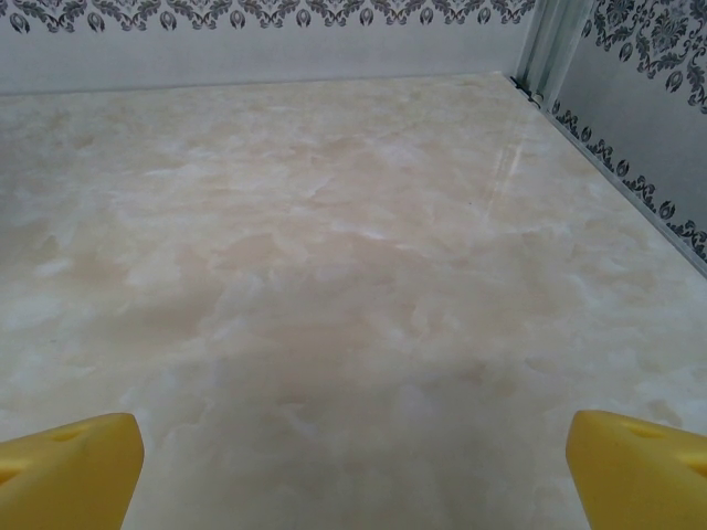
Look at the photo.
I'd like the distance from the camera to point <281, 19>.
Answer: Roughly 0.396m.
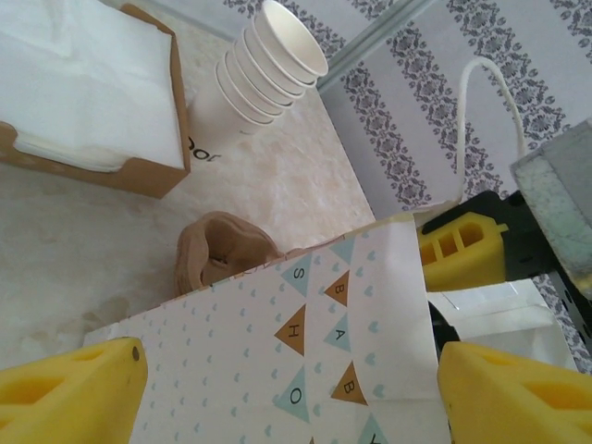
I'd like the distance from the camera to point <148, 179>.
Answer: Roughly 0.358m.
